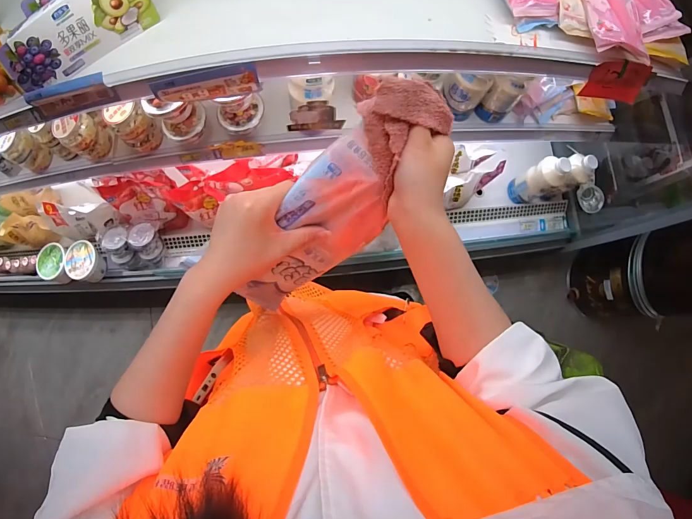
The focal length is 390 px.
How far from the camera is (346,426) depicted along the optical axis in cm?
25.8

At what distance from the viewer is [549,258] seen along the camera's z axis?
4.687 feet

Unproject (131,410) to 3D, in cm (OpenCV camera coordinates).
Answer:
(-19.8, 14.7, 30.5)

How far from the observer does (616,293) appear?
115.9cm

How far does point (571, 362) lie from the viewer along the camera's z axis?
3.596ft

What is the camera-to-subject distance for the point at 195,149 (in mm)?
729

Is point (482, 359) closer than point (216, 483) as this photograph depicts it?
No

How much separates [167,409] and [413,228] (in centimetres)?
28.4

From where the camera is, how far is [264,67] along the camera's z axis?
511 mm

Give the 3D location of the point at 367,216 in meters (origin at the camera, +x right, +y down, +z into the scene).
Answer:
(0.021, -0.040, 0.366)

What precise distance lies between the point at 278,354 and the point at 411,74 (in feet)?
1.668

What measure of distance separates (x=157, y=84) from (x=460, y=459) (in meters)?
0.550

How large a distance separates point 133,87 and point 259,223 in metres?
0.340

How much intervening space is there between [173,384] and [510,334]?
0.320 metres

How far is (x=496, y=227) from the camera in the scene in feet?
3.508

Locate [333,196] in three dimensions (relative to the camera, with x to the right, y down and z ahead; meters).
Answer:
(-0.011, -0.055, 0.336)

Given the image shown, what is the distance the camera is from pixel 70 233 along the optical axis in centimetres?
87.3

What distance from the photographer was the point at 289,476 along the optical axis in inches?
8.41

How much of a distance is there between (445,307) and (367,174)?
14.3 centimetres
